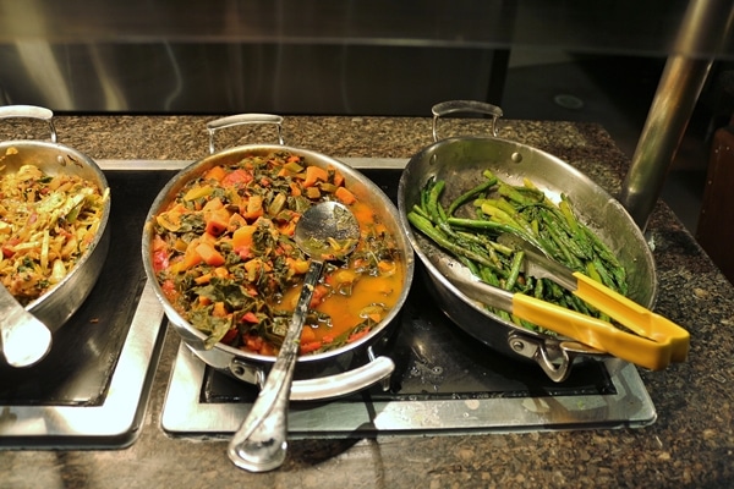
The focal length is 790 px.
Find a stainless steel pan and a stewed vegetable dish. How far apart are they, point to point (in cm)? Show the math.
Stainless steel pan: pixel (308, 366), depth ≈ 84.9 cm
Stewed vegetable dish: pixel (266, 261), depth ≈ 98.7 cm
Difference across the image ≈ 12.8 cm
Depth difference = 98.7 − 84.9 = 13.8 cm
Total distance = √(difference across the image² + depth difference²) = √(12.8² + 13.8²) = 18.8 cm
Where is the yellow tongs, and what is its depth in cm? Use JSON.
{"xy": [580, 325], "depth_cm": 83.3}
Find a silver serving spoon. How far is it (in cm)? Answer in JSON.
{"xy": [274, 395], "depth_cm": 78.3}
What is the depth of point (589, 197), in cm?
115.2
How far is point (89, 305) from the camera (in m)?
0.994
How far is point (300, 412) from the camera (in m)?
0.901
